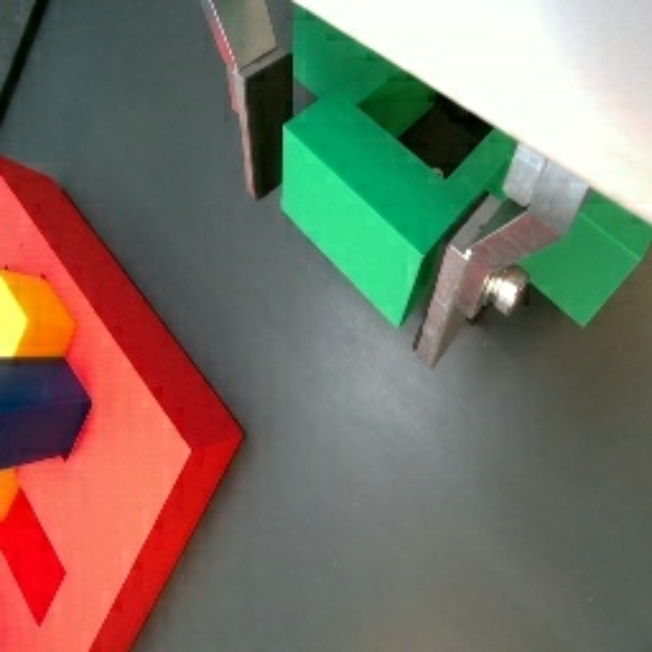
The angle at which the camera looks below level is 70°.
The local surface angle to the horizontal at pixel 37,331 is 90°.
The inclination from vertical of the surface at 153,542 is 1°.
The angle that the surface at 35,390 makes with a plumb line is 0°.
